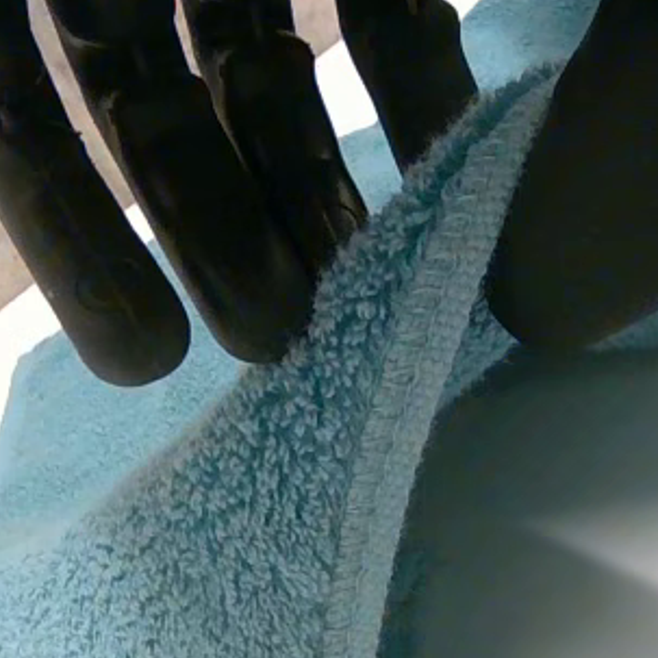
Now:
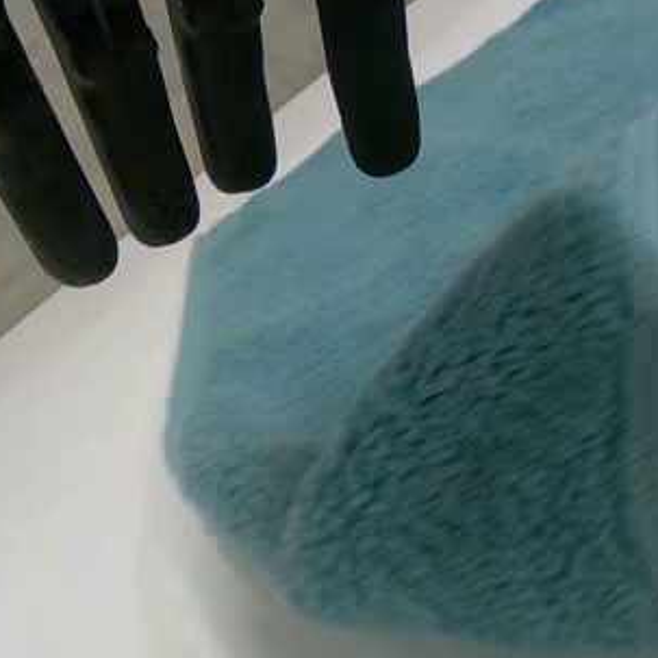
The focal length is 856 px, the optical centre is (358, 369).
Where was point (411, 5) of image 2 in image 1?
hidden
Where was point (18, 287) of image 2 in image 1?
out of view
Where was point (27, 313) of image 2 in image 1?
out of view
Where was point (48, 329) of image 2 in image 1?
out of view
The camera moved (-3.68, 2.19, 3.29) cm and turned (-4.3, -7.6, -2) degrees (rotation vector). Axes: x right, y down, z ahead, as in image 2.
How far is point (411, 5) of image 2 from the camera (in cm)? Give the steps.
Same point in image 1: hidden, so can't triangulate
Estimated depth: about 69.7 cm
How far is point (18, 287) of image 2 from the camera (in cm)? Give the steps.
Same point in image 1: out of view, so can't triangulate
Estimated depth: about 63.5 cm
